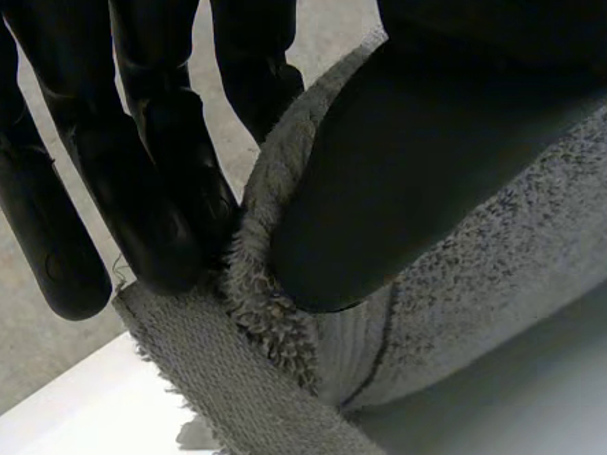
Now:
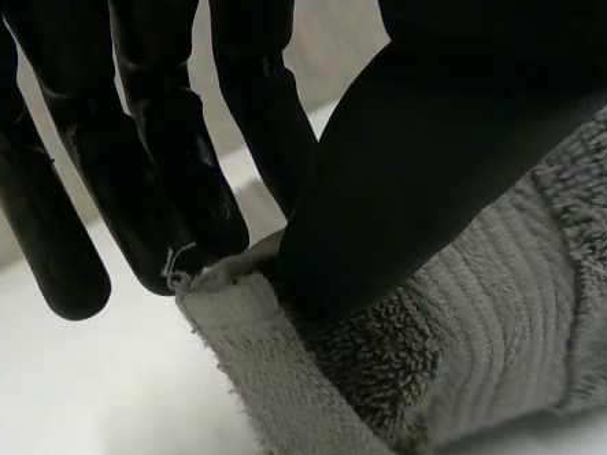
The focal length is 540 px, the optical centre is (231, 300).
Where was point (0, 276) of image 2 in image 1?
out of view
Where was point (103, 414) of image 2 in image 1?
out of view
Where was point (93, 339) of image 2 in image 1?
out of view
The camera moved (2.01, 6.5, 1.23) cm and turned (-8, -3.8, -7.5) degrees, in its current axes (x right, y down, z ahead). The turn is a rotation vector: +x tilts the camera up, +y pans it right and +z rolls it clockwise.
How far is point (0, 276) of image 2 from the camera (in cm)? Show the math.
Match in image 1: out of view, so can't triangulate
Depth by eye ≈ 69.9 cm
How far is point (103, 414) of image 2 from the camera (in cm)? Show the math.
Match in image 1: out of view, so can't triangulate
Depth by eye ≈ 27.5 cm
